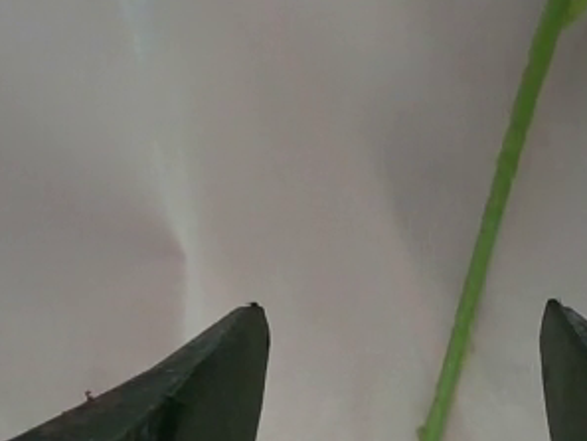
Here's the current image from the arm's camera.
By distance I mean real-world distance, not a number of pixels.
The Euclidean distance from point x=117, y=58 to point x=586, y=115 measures 12.5 centimetres.
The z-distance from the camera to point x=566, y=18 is 16.6 centimetres.
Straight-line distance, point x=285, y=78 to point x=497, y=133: 5.8 centimetres.
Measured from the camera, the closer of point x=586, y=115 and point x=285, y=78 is point x=586, y=115.
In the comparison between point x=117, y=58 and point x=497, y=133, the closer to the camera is point x=497, y=133.
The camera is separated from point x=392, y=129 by 19.4 centimetres.
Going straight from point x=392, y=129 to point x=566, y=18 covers 5.1 centimetres.
